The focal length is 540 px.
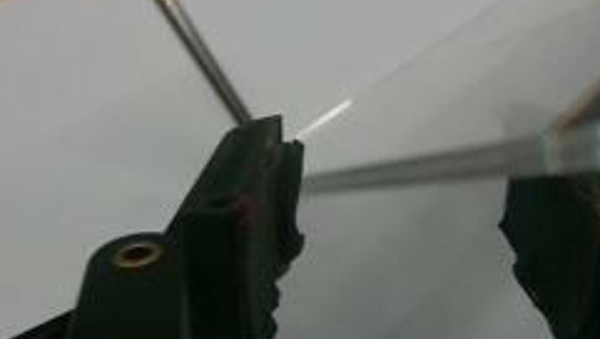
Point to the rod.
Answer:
(195, 46)

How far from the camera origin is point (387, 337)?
0.145 m

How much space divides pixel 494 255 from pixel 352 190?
49 millimetres

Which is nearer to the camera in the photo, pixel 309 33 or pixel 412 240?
pixel 412 240

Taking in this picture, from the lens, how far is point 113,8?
0.832ft

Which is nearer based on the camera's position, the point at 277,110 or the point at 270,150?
the point at 270,150

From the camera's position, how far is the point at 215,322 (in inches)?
3.04

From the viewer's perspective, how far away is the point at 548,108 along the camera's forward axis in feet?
0.648

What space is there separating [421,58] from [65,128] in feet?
0.457

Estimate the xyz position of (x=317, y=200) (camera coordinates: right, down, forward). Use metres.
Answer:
(0.006, 0.010, 0.175)

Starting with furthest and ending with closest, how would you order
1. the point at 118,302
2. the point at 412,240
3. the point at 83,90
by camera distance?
the point at 83,90 > the point at 412,240 > the point at 118,302

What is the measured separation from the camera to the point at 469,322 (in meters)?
0.145

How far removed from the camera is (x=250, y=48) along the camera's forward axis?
0.750 ft

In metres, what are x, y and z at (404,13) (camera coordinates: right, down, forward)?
(0.048, -0.071, 0.241)

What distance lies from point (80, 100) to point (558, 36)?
200 mm

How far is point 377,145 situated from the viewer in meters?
0.189

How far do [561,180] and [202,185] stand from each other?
5.4 centimetres

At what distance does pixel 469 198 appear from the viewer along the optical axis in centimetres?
17.1
